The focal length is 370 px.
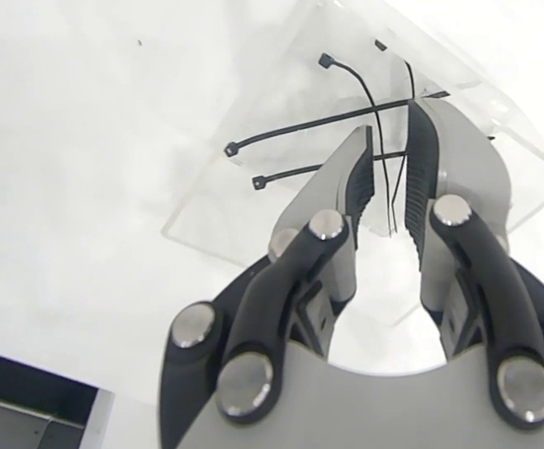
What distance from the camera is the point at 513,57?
0.343 feet

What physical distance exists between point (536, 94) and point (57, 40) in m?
0.172

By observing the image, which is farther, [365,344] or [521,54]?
[365,344]

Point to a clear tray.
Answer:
[528, 163]

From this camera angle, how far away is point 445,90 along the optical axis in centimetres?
12.0

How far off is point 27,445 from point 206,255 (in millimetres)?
576

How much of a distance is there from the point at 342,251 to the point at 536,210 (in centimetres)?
12.9

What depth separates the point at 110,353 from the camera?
284 millimetres

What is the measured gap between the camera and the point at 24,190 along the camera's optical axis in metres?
0.196

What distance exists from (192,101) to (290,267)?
0.094 m

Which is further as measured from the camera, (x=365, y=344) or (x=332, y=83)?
(x=365, y=344)

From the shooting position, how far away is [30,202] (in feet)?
0.658

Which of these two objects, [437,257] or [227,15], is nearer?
[437,257]

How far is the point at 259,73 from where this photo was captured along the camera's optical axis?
0.436 feet

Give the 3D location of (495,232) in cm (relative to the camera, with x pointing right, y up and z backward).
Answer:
(4.8, -0.3, -7.4)

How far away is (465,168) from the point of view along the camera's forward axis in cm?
7.8

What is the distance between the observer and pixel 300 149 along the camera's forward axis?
15.4 centimetres

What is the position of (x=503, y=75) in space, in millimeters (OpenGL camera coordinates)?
(83, 52, -110)
